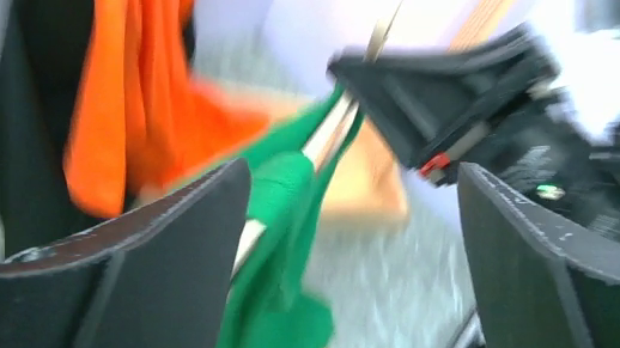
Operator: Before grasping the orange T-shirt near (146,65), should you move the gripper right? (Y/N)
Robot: N.
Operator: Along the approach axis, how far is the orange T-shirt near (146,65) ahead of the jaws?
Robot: Roughly 250 millimetres.
